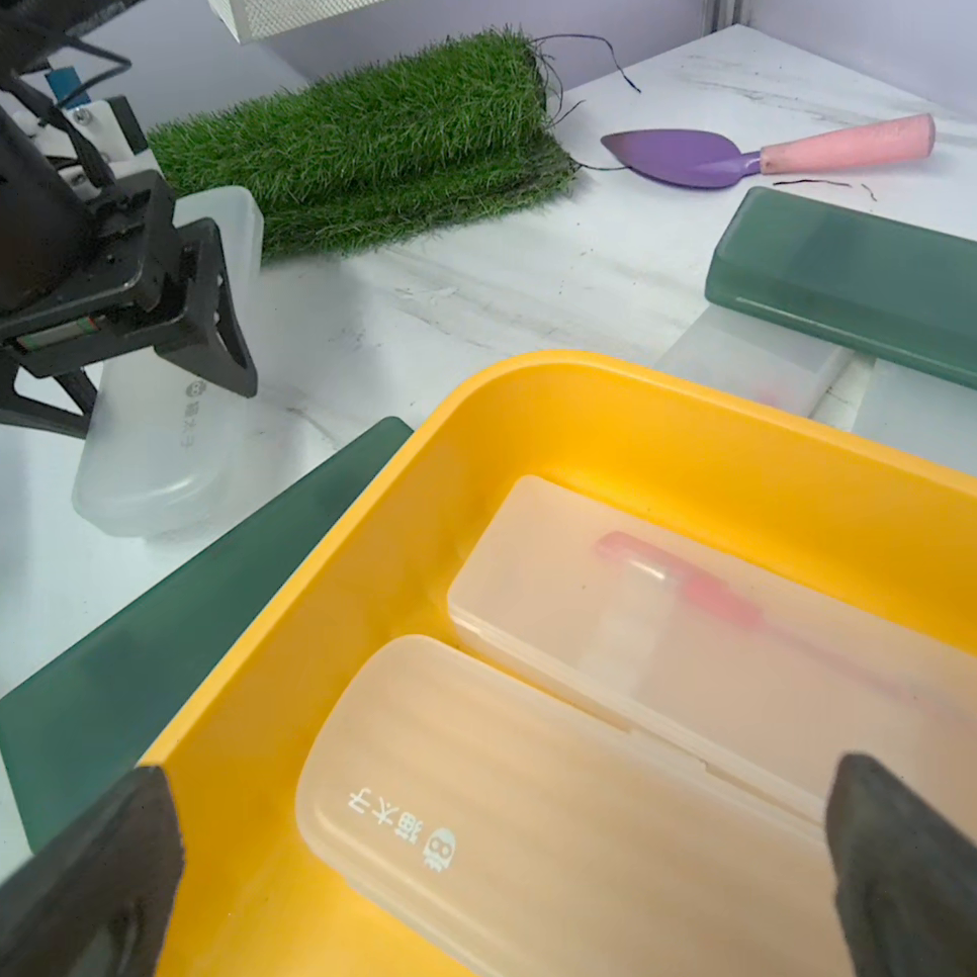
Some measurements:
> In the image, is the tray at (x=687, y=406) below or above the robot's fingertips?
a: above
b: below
a
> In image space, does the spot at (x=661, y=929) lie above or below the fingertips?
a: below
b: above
a
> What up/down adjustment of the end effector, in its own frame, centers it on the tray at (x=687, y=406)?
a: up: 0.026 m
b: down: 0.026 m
b
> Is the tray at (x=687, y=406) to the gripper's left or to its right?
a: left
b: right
b
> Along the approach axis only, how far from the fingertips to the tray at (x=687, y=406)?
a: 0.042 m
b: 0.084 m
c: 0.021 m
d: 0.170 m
d
